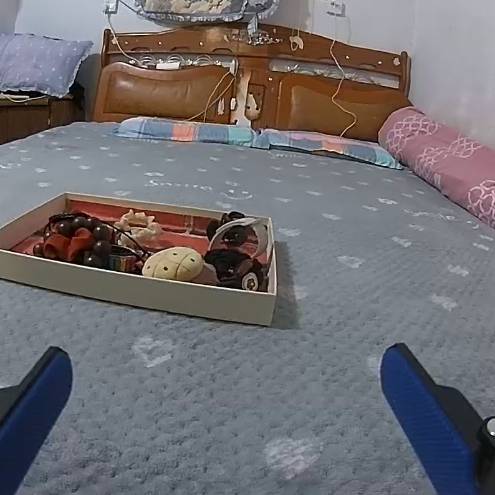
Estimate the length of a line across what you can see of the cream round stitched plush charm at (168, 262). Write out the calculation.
Actual size ~ 5.9 cm
Edge pixels: (146, 261), (202, 265)
Apparent size = sqrt((202 - 146)**2 + (265 - 261)**2) = 56 px
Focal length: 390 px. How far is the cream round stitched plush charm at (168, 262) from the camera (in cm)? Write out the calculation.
Distance from the camera = focal length * actual size / apparent size = 390 * 5.9 / 56 = 41.1 cm
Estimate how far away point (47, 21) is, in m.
2.03
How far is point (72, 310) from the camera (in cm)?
33.9
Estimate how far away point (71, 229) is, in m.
0.42
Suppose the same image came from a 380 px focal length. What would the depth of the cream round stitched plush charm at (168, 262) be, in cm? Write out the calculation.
Distance from the camera = focal length * actual size / apparent size = 380 * 5.9 / 56 = 40.0 cm
